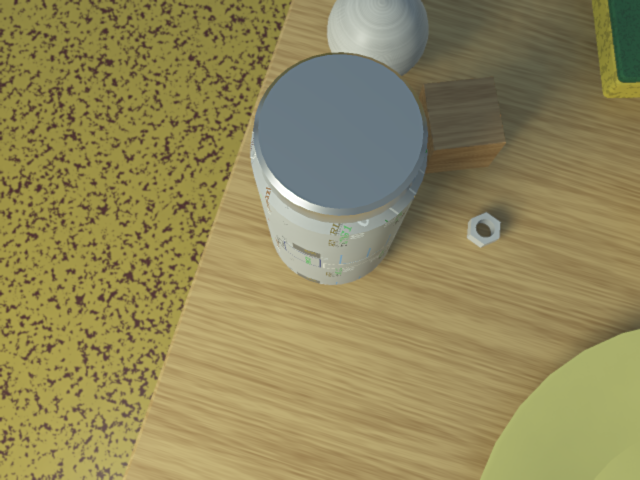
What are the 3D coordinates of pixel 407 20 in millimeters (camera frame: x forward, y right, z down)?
(348, 46, -115)

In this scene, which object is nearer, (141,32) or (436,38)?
(436,38)

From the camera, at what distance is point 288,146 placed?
0.24 m

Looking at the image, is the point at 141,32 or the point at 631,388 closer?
the point at 631,388

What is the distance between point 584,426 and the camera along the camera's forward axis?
0.34 m

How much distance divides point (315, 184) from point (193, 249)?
3.612ft

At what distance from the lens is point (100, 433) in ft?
4.02

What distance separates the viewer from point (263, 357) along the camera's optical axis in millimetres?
359

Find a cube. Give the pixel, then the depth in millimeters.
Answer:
(462,124), 350 millimeters

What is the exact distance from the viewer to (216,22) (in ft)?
4.66

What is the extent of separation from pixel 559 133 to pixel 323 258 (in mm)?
183

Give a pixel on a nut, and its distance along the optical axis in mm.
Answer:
(487, 221), 372 mm

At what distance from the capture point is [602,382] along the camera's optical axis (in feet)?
1.12

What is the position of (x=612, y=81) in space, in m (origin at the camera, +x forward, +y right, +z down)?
(0.381, 0.168, -0.091)

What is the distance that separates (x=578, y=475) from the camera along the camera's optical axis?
340mm

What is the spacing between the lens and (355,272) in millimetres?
336

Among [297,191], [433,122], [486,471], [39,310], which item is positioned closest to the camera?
[297,191]

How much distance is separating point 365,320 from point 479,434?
85 mm

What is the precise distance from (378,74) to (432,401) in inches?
7.40
